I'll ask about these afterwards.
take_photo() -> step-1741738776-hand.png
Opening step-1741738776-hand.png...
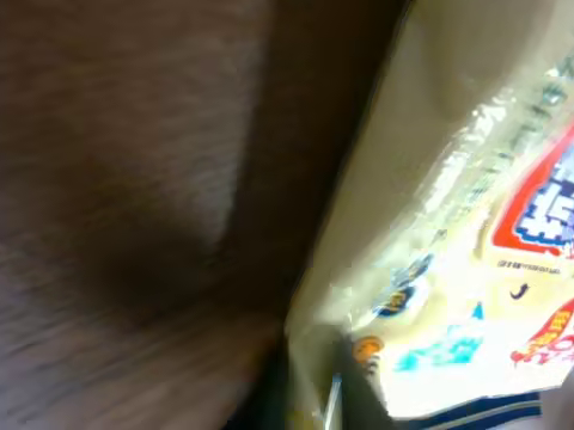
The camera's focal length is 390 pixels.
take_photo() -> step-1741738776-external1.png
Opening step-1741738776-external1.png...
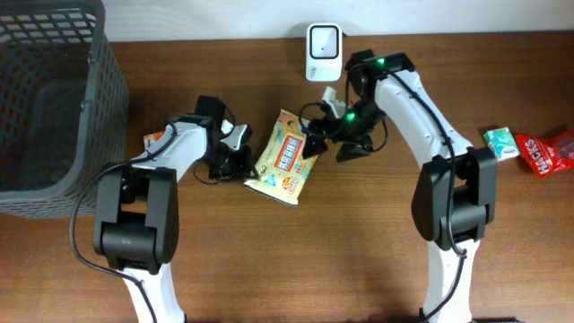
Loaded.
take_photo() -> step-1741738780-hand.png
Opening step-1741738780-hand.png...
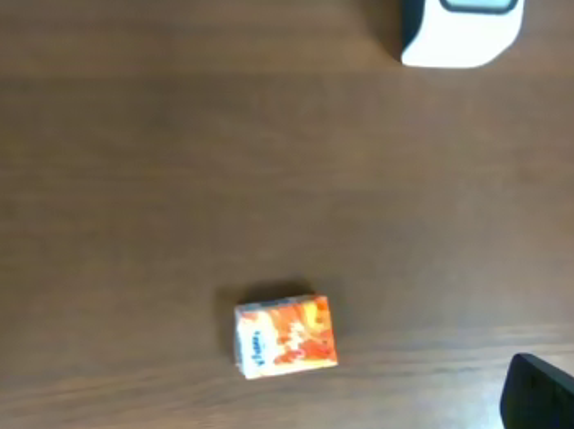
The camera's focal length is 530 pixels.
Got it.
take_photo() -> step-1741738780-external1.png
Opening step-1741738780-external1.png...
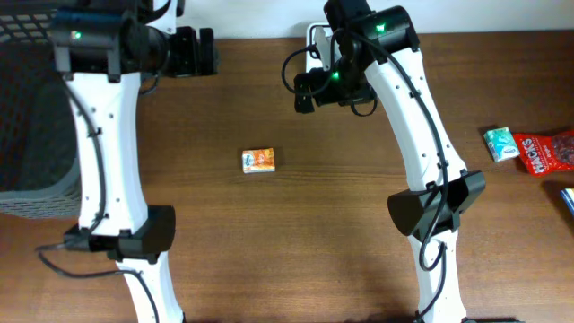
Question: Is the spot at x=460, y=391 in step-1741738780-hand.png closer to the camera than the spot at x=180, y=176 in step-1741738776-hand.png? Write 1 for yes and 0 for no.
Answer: 0

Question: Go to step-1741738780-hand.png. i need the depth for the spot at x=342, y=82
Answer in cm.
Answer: 47.5 centimeters

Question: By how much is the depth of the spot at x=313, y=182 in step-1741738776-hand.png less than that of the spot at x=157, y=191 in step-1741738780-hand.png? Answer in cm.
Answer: 33.7 centimeters

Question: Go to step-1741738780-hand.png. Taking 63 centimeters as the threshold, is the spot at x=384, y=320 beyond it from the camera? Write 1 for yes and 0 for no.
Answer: 0

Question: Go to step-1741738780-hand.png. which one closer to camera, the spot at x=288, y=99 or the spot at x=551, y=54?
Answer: The spot at x=288, y=99

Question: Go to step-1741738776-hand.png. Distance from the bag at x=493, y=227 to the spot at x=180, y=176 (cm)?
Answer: 7.3 centimeters

